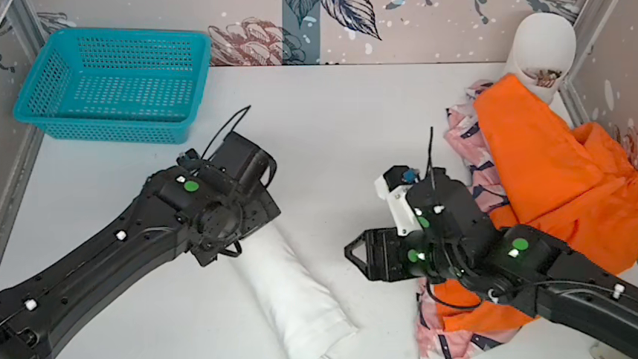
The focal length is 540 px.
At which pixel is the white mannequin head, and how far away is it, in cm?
(543, 47), 112.3 cm
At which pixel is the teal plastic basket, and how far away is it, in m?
(137, 86), 1.214 m
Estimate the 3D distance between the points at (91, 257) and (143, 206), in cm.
7.8
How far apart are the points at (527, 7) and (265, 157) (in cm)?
81.9
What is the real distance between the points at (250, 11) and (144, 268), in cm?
76.5
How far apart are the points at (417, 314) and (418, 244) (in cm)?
25.8
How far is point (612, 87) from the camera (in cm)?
112.5
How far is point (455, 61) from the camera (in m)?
1.269
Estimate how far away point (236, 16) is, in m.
1.193
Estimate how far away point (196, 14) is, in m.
1.190
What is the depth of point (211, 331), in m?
0.867
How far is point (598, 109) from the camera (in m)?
1.165
